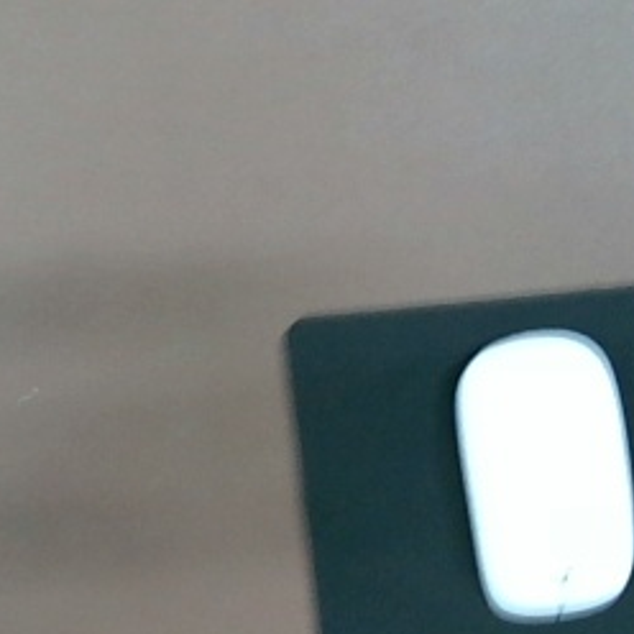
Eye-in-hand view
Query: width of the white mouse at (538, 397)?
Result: Around 0.061 m across.
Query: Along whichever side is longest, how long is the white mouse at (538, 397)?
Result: Best guess, 0.115 m.
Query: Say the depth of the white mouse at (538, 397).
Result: About 0.370 m from the camera.
